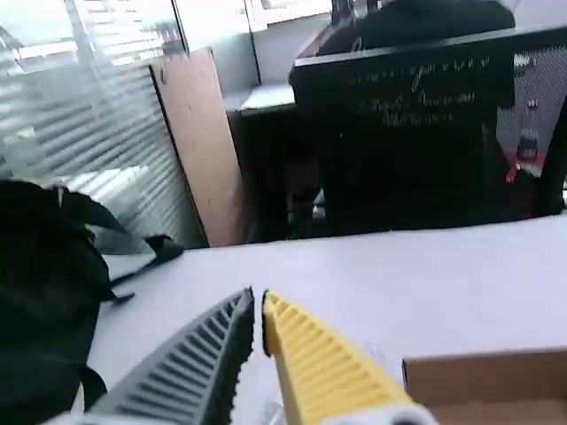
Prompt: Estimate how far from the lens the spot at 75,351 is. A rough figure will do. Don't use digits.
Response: forty-two centimetres

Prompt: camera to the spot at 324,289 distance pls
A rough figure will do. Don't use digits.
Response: forty-four centimetres

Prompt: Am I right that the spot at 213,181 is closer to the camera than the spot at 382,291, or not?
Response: no

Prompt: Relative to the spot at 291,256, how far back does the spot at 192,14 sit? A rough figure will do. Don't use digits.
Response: sixty-two centimetres

